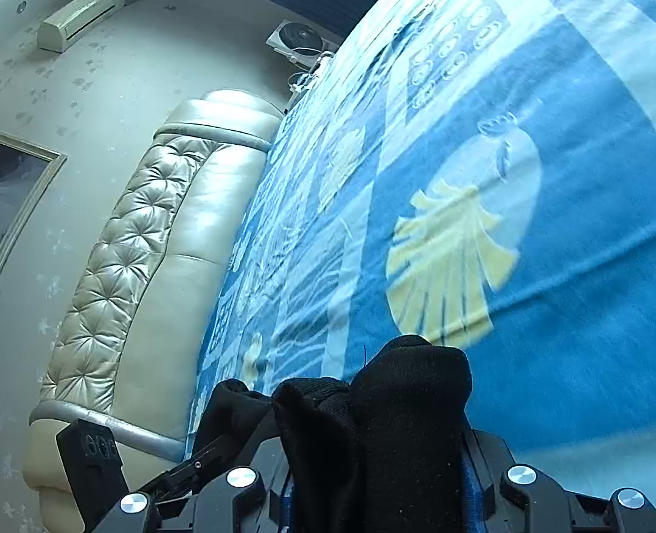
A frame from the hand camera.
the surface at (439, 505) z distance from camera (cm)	7.0
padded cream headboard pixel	(134, 294)
